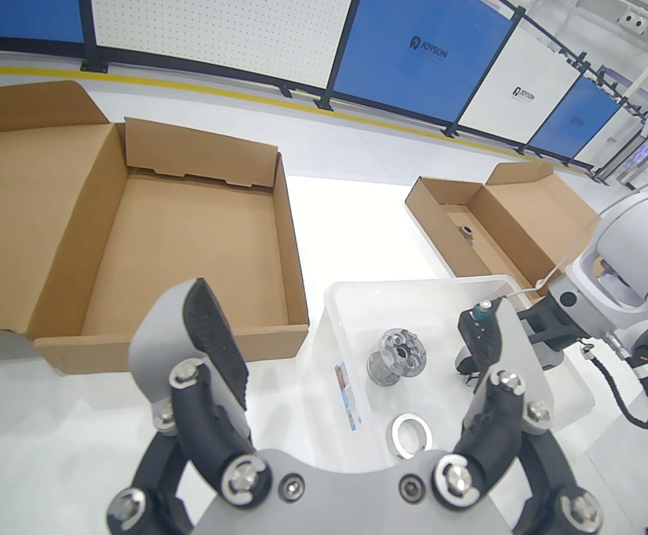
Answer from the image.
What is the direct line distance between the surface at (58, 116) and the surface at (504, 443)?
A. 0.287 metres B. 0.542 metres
B
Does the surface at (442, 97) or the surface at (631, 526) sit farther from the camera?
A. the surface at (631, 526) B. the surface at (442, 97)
B
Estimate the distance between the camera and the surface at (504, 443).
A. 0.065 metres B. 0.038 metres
A
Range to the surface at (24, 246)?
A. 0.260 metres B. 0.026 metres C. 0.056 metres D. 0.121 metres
A
